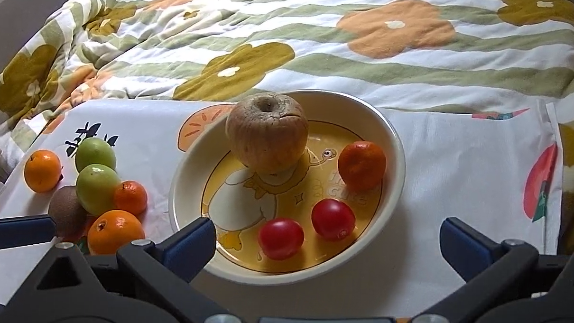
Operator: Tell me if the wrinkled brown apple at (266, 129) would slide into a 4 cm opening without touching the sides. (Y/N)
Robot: N
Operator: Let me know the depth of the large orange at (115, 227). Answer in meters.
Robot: 0.260 m
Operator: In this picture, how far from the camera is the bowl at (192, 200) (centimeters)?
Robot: 29.9 cm
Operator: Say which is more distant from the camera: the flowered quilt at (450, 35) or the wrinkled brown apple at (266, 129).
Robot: The flowered quilt
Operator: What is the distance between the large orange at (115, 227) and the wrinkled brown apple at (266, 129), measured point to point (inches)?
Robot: 6.3 in
